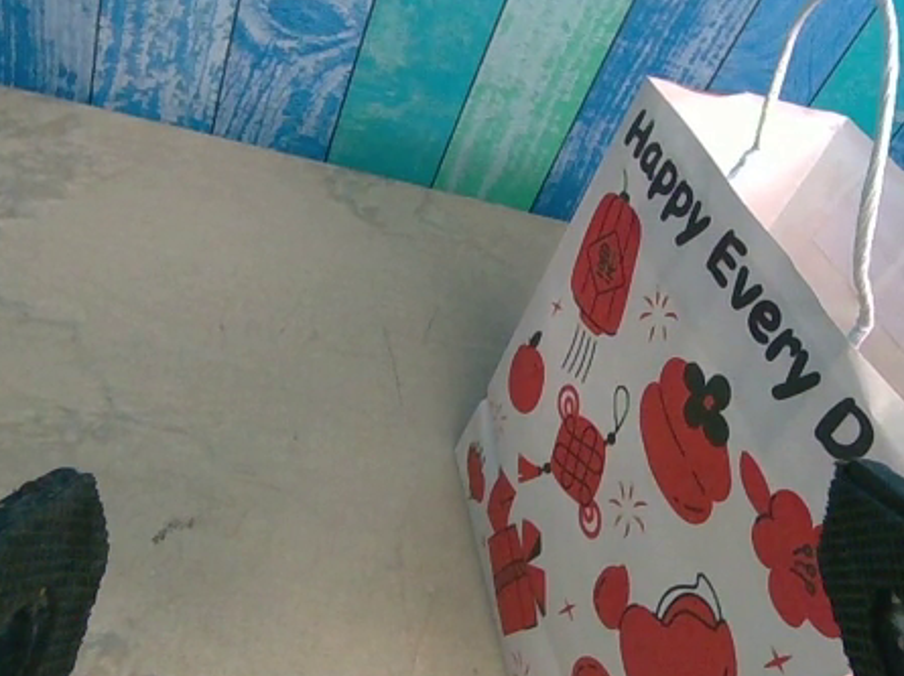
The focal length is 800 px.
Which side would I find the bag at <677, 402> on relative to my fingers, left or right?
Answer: right
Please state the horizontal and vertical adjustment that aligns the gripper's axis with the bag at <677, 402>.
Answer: right 3.1 in and down 4.5 in
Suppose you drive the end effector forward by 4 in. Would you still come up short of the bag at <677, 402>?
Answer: yes
